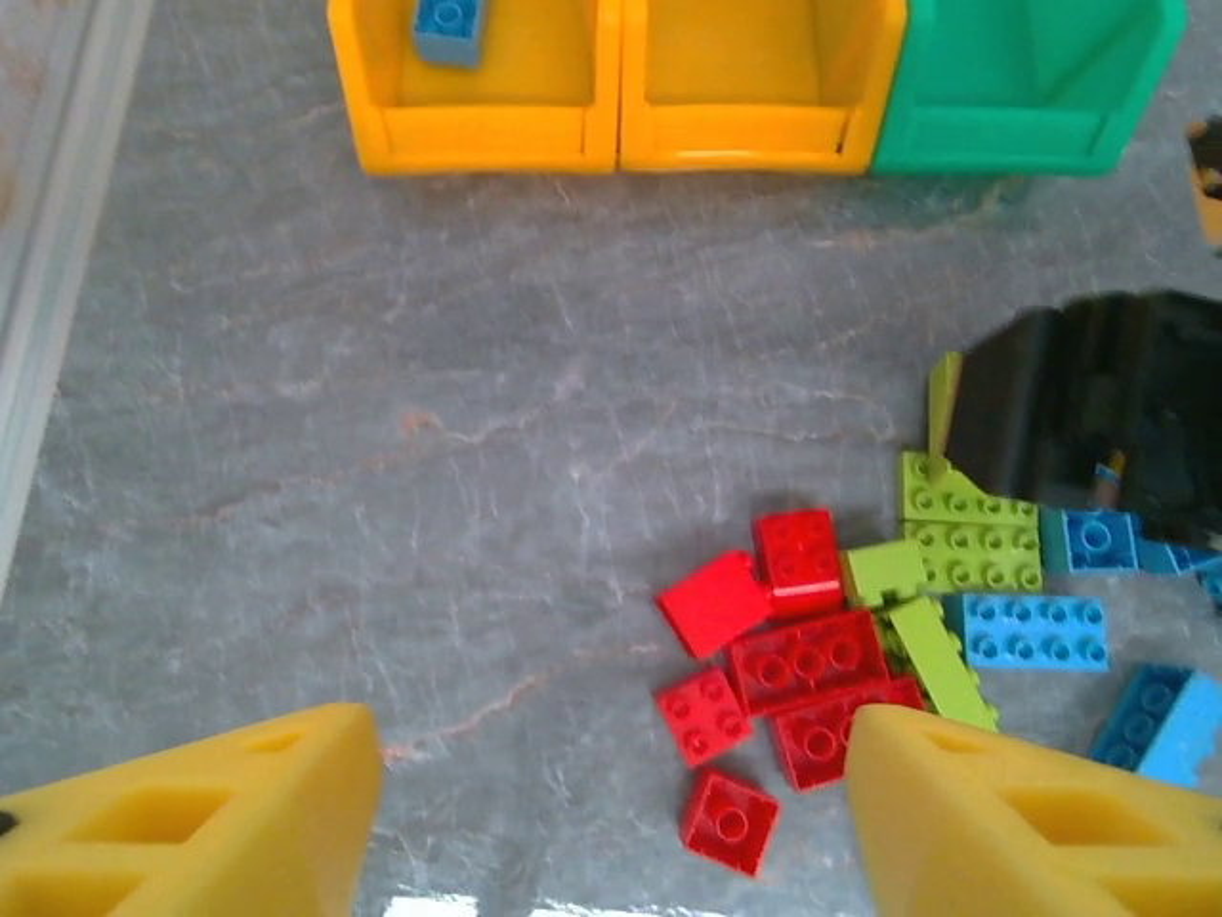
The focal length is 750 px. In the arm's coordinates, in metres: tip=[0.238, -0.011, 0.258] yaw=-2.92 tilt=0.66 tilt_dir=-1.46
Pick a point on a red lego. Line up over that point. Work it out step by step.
Red lego: at (728, 816)
Spot straight below the gripper: (571, 649)
Gap right in the image ≈ 0.065 m
Gap up in the image ≈ -0.069 m
Image right, in the arm's axes = (cos(yaw), sin(yaw)) = (cos(-2.92), sin(-2.92)) = (-0.976, -0.220)
Image up, in the arm's axes = (-sin(yaw), cos(yaw)) = (0.220, -0.976)
Move = gap right × image right + gap up × image up = 0.065 × (-0.976, -0.220) + (-0.069) × (0.220, -0.976) = (-0.079, 0.053) m
Goal = tip + move = (0.238, -0.011) + (-0.079, 0.053) = (0.159, 0.042) m
Length of the move = √((-0.079)² + 0.053²) = 0.095 m
Already lined up (within 0.02 m)? 0.095 ≥ 0.02, so no
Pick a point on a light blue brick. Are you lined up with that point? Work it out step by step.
Light blue brick: at (1007, 631)
Spot straight below the gripper: (571, 649)
Gap right in the image ≈ 0.193 m
Gap up in the image ≈ 0.006 m
Image right, in the arm's axes = (cos(yaw), sin(yaw)) = (cos(-2.92), sin(-2.92)) = (-0.976, -0.220)
Image up, in the arm's axes = (-sin(yaw), cos(yaw)) = (0.220, -0.976)
Move = gap right × image right + gap up × image up = 0.193 × (-0.976, -0.220) + 0.006 × (0.220, -0.976) = (-0.187, -0.048) m
Goal = tip + move = (0.238, -0.011) + (-0.187, -0.048) = (0.051, -0.059) m
Length of the move = √((-0.187)² + (-0.048)²) = 0.193 m
Lined up (within 0.02 m)? 0.193 ≥ 0.02, so no
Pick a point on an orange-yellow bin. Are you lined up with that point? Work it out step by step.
Orange-yellow bin: at (537, 109)
Spot straight below the gripper: (571, 649)
Gap right in the image ≈ -0.016 m
Gap up in the image ≈ 0.238 m
Image right, in the arm's axes = (cos(yaw), sin(yaw)) = (cos(-2.92), sin(-2.92)) = (-0.976, -0.220)
Image up, in the arm's axes = (-sin(yaw), cos(yaw)) = (0.220, -0.976)
Move = gap right × image right + gap up × image up = -0.016 × (-0.976, -0.220) + 0.238 × (0.220, -0.976) = (0.068, -0.229) m
Goal = tip + move = (0.238, -0.011) + (0.068, -0.229) = (0.306, -0.240) m
Length of the move = √(0.068² + (-0.229)²) = 0.239 m
Lined up (within 0.02 m)? 0.239 ≥ 0.02, so no
